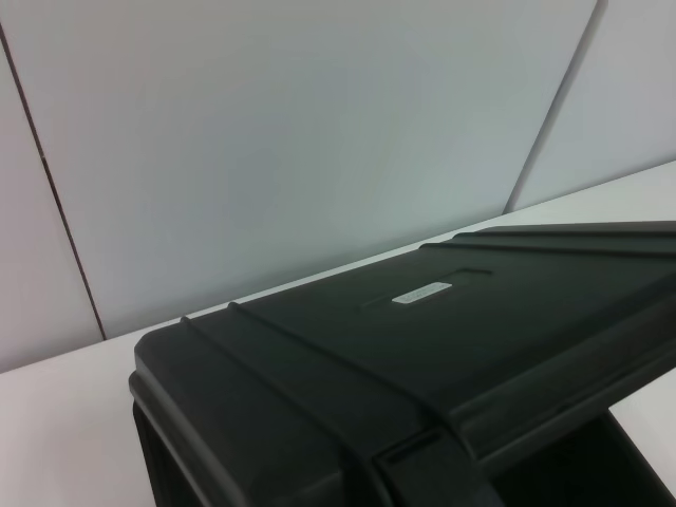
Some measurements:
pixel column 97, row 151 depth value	0.39 m.
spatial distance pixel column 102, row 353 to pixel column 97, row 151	0.18 m.
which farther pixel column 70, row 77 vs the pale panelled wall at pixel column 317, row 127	The pale panelled wall at pixel column 317, row 127.
